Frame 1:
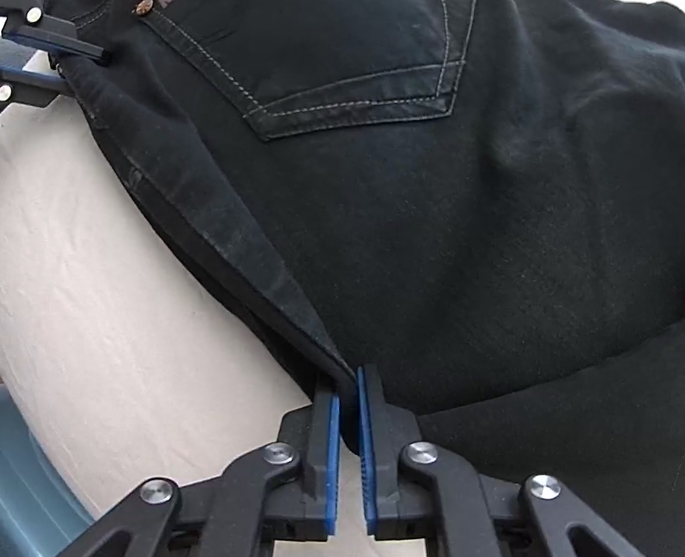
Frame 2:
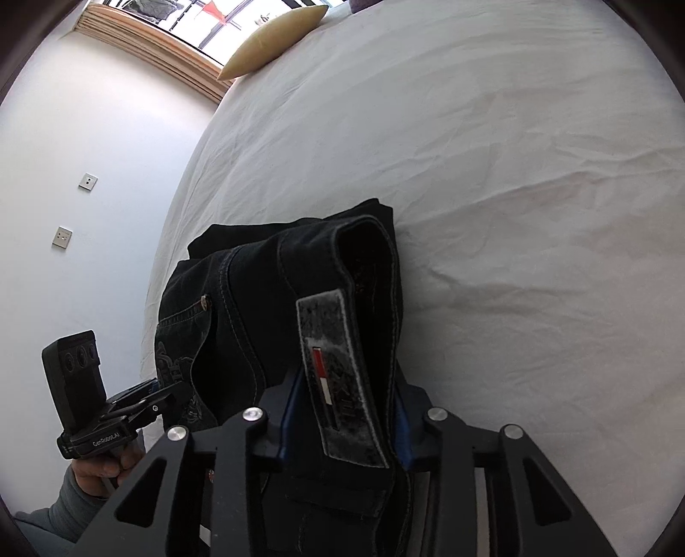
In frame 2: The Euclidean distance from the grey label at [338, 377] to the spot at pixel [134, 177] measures 158.5 centimetres.
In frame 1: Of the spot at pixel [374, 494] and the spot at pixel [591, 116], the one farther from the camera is the spot at pixel [591, 116].
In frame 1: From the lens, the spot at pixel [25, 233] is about 15.9 centimetres away.
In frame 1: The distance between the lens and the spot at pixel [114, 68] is 16.0 centimetres.
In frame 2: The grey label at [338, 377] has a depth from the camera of 9.5 centimetres.
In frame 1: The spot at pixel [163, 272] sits 15.5 centimetres from the camera.
